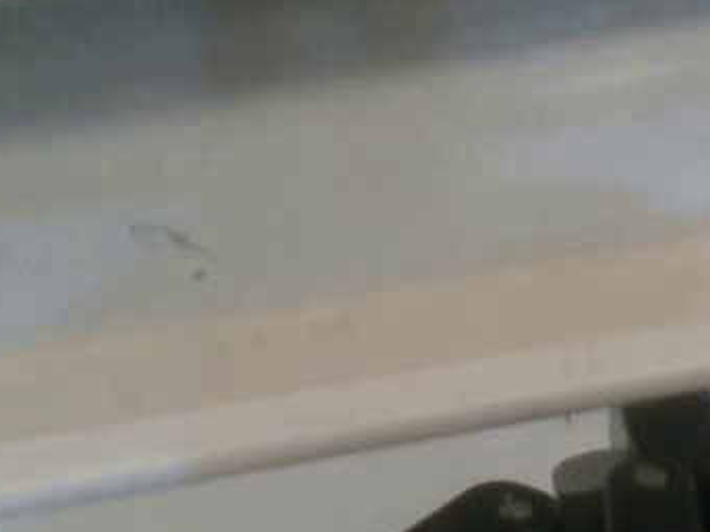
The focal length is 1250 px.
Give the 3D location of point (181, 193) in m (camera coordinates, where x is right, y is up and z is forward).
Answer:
(-0.052, 0.022, 0.379)

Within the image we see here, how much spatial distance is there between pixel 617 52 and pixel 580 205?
2.11 inches

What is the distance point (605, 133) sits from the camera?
0.372m

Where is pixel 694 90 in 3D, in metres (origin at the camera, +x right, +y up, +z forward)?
(0.103, 0.054, 0.374)

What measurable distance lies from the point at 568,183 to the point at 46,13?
6.89 inches

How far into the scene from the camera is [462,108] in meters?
0.380

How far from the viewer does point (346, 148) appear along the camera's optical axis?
37.9cm

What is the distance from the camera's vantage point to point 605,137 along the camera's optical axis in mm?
372

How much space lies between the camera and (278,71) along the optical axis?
1.283ft

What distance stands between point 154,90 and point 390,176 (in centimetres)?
8.0

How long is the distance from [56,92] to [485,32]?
0.135 metres

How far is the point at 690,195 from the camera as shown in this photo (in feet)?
1.188

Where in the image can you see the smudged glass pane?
[392,141]

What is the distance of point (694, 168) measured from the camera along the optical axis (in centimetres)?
36.5

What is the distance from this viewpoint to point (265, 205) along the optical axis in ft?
1.230
